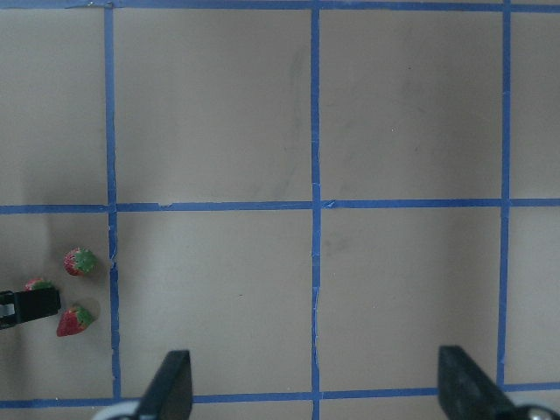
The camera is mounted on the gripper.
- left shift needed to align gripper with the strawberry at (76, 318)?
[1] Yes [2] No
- [1] Yes
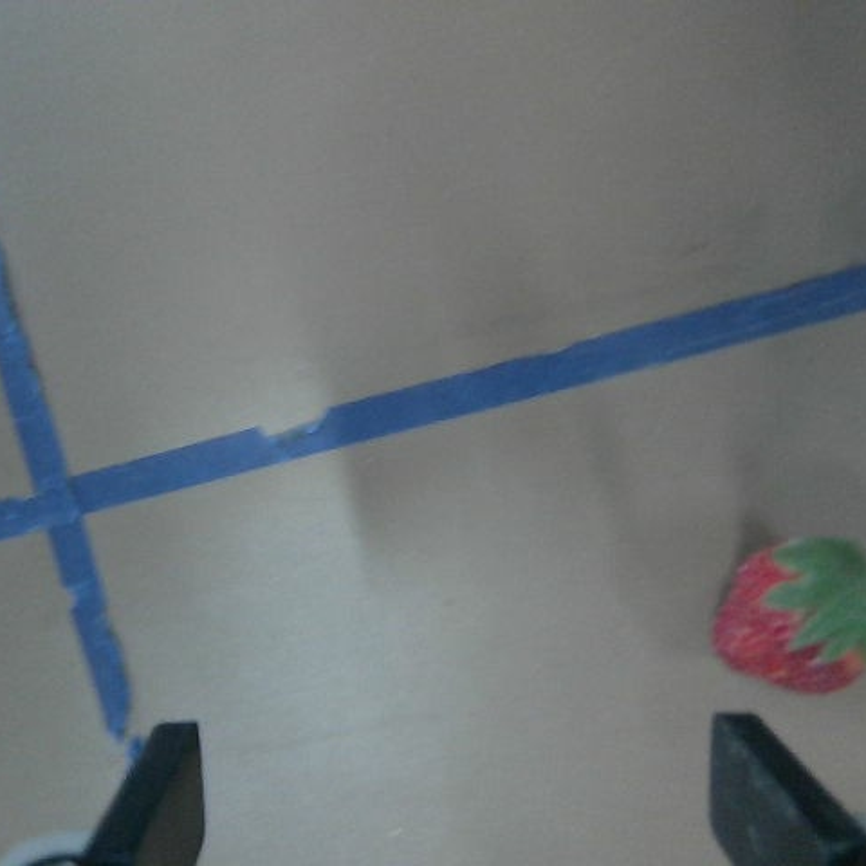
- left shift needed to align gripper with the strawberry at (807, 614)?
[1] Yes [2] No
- [2] No
